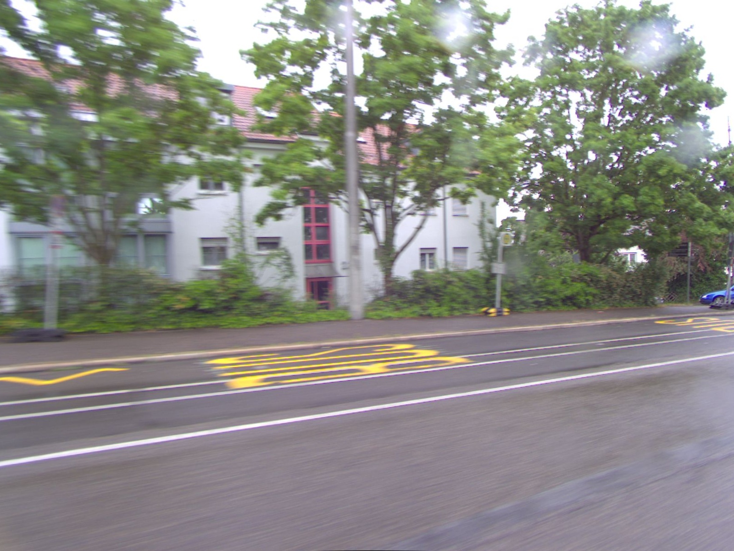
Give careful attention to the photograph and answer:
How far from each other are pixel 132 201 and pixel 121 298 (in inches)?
86.5

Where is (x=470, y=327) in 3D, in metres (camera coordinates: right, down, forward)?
(2.55, 1.22, 11.00)

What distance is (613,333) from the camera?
10892mm

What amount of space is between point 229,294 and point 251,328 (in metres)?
1.47

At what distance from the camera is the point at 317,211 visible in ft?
78.1

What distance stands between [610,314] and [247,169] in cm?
1142

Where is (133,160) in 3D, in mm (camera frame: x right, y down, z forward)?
(-5208, -2476, 10188)

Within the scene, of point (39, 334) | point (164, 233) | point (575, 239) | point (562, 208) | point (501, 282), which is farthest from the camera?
point (575, 239)

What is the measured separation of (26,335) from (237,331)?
12.1 ft

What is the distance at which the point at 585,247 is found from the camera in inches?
774

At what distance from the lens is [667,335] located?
416 inches

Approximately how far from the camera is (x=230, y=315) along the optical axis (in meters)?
10.7

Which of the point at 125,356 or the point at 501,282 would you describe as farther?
the point at 501,282

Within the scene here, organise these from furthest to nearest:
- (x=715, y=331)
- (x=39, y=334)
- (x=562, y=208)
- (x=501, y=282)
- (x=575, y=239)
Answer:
(x=575, y=239)
(x=562, y=208)
(x=501, y=282)
(x=715, y=331)
(x=39, y=334)

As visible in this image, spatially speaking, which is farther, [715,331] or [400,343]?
[715,331]

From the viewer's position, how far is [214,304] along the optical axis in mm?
10578

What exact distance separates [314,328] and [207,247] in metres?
12.5

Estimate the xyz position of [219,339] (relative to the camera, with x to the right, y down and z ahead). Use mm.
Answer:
(-2823, 1180, 8685)

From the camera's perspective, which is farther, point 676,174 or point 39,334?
point 676,174

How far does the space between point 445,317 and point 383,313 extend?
1839 millimetres

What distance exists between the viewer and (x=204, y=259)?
55.8 feet

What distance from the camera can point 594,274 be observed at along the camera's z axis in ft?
54.6

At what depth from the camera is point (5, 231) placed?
1410cm
